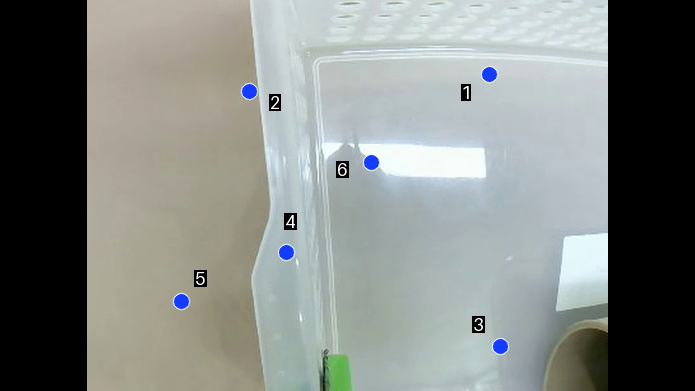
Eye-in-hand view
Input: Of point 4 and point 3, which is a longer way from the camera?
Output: point 3
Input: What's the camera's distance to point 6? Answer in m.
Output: approximately 0.182 m
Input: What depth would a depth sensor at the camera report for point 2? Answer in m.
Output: approximately 0.176 m
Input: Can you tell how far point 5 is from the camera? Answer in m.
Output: approximately 0.189 m
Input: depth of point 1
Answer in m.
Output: approximately 0.179 m
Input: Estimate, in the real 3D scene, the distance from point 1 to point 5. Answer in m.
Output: approximately 0.162 m
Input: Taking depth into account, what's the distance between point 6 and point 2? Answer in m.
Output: approximately 0.056 m
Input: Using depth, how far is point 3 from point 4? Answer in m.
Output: approximately 0.141 m
